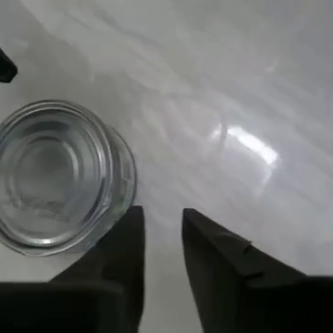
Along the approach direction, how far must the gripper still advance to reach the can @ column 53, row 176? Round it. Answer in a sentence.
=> Ignoring sideways offset, the can @ column 53, row 176 is ahead of the fingertips along the gripper's pointing direction by 0.04 m.
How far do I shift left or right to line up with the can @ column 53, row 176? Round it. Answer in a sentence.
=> The sideways correction needed to align the end effector with the can @ column 53, row 176 is 0.05 m to the left.
